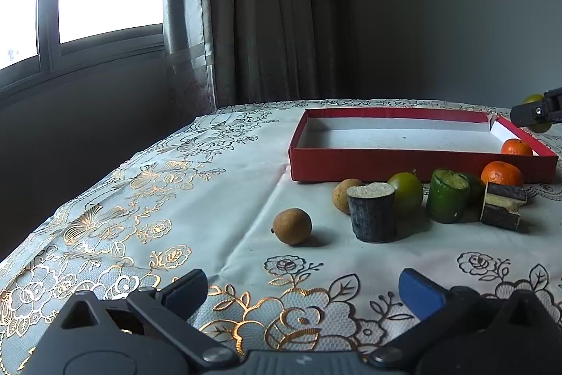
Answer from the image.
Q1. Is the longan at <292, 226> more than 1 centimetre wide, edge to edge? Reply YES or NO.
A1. YES

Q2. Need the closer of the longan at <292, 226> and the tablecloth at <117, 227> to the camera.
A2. the longan

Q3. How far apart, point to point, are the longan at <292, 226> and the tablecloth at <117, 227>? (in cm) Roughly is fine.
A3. 17 centimetres

